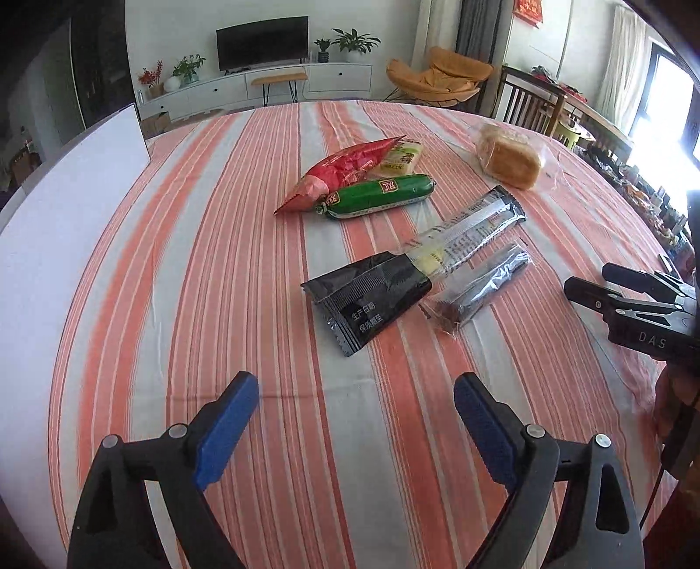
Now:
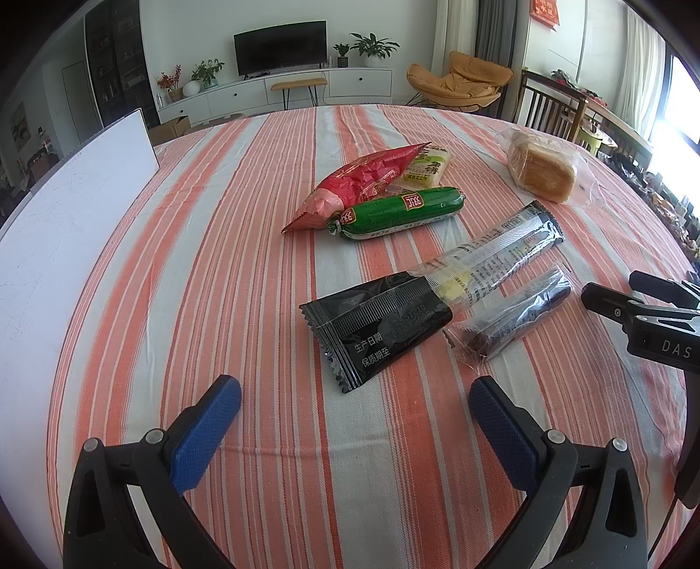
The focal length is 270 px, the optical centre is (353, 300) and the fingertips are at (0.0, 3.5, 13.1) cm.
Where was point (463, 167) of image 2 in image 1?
[435, 157]
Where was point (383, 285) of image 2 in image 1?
[370, 262]
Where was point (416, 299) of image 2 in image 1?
[399, 273]
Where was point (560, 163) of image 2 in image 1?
[526, 153]
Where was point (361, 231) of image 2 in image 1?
[343, 211]
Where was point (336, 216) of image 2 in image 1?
[322, 198]
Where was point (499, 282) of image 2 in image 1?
[468, 256]
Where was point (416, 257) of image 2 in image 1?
[393, 235]
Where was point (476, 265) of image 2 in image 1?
[448, 243]
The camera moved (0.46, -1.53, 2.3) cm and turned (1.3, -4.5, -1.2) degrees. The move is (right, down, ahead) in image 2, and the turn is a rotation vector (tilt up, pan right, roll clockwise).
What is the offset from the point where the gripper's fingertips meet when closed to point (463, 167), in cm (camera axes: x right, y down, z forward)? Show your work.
In image 1: (435, 157)
Lens distortion: too large to triangulate
Estimated depth ≈ 23.9 cm
Right of the camera ≈ 11.5 cm
Down from the camera ≈ -13.8 cm
Offset = (right, down, depth) - fingertips = (11.5, -13.8, 23.9) - (0.0, 3.5, 13.1) = (11.5, -17.3, 10.8) cm
Is that point where the fingertips would close? no
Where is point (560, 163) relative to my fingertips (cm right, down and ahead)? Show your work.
In image 1: (526, 153)
Lens distortion: too large to triangulate
Estimated depth ≈ 18.0 cm
Right of the camera ≈ 20.3 cm
Down from the camera ≈ -13.5 cm
Offset = (right, down, depth) - fingertips = (20.3, -13.5, 18.0) - (0.0, 3.5, 13.1) = (20.3, -17.0, 4.9) cm
Is that point where the fingertips would close? no
